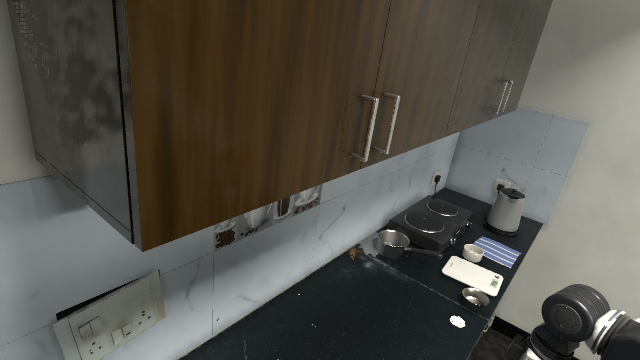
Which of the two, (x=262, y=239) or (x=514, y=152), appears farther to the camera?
(x=514, y=152)

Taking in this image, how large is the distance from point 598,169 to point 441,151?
77.7cm

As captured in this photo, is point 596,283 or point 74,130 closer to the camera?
point 74,130

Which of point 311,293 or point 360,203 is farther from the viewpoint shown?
point 360,203

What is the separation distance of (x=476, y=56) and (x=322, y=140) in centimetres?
69.4

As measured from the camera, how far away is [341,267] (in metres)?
1.496

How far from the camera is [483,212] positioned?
2164 mm

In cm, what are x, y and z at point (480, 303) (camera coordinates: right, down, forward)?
(60.4, 46.5, 139.5)

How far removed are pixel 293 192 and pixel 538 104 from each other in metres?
1.920

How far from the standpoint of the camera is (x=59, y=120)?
0.484 m

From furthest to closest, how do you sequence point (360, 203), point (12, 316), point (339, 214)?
point (360, 203) → point (339, 214) → point (12, 316)

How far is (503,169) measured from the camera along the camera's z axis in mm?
2193

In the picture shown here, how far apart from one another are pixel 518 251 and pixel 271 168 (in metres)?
1.669

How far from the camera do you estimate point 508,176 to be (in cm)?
218.4

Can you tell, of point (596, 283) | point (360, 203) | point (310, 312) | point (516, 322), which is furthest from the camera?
point (516, 322)

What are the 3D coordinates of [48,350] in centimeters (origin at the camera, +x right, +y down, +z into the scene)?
(-52.9, 33.2, 72.2)

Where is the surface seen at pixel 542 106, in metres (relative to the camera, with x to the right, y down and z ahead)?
(1.202, -0.397, 2.002)

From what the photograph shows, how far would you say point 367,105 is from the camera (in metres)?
0.687

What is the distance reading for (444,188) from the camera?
2.434 m

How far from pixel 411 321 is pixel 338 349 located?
298mm

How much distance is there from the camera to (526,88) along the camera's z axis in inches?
79.89

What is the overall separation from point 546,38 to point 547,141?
1.761ft

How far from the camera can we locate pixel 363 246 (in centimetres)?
166.1
